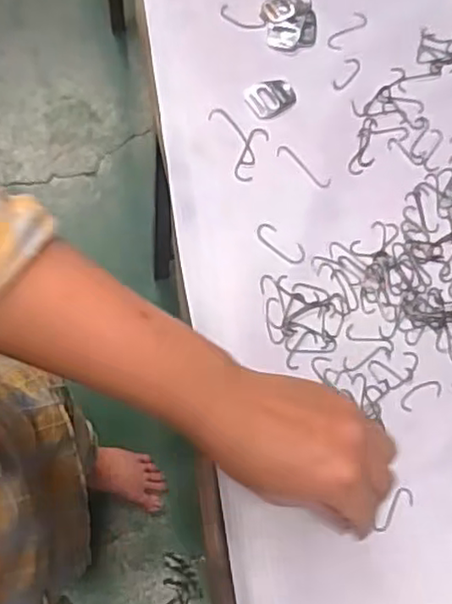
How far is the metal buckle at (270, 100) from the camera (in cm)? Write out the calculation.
Opposite edges: (250, 110), (291, 85)
Real size ≈ 3.8 cm
Size in pixels = √((291 - 250)² + (110 - 85)²) = 48 px
Focal length ≈ 650 px
Depth = focal length · real size / size in pixels = 650 · 3.8 / 48 = 51.5 cm
